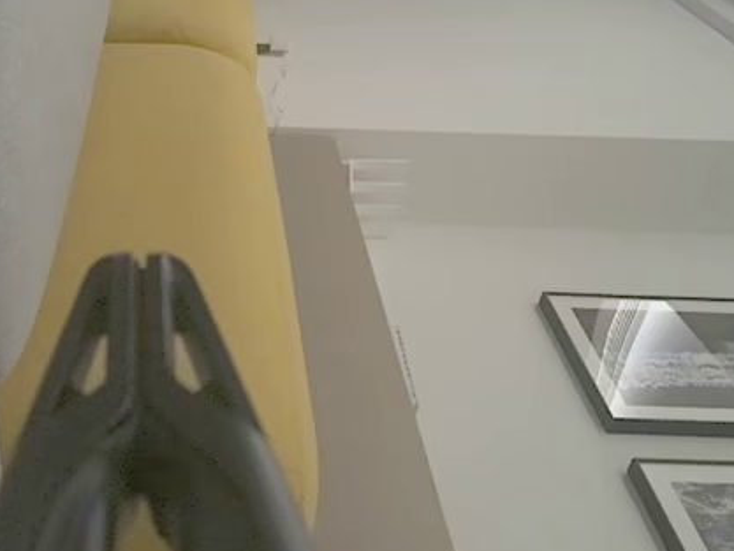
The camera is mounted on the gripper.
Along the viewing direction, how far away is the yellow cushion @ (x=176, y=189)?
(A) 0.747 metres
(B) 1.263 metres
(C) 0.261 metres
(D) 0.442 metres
B
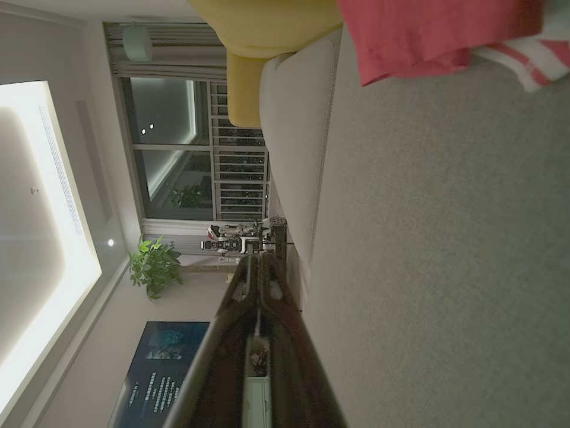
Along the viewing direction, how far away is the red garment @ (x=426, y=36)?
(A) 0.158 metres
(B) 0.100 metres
A
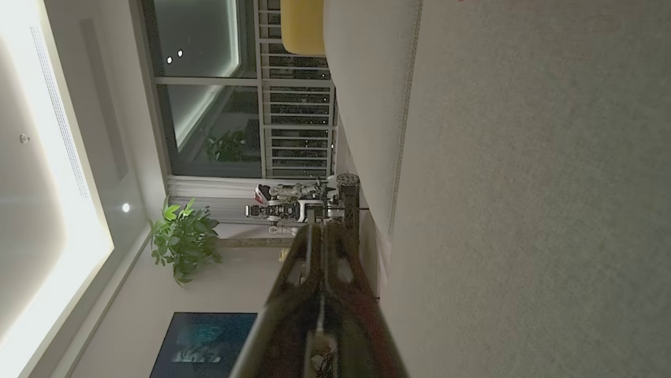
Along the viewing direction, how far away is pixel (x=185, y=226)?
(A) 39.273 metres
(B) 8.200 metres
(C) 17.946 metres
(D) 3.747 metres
D
